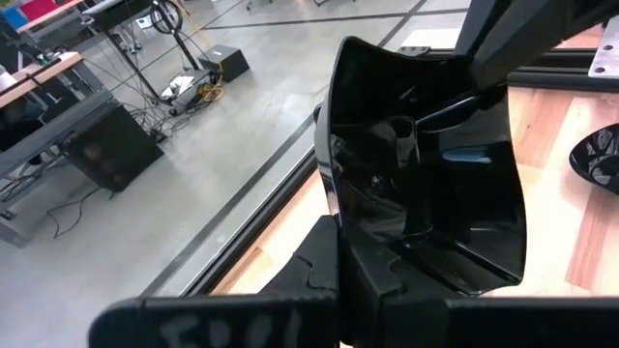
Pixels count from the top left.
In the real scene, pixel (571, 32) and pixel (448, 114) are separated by 48 millimeters, point to point.
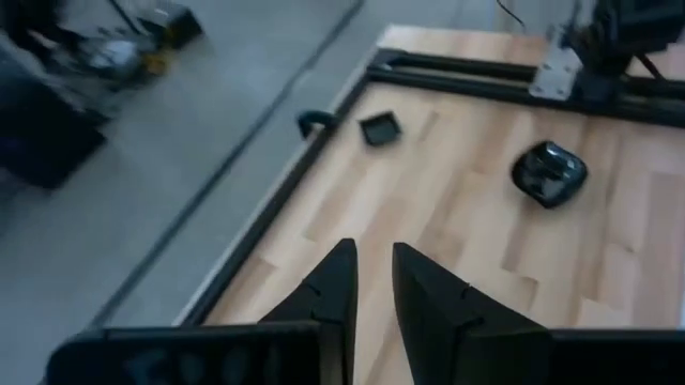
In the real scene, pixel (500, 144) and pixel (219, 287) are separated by 453 millimeters, point to point.
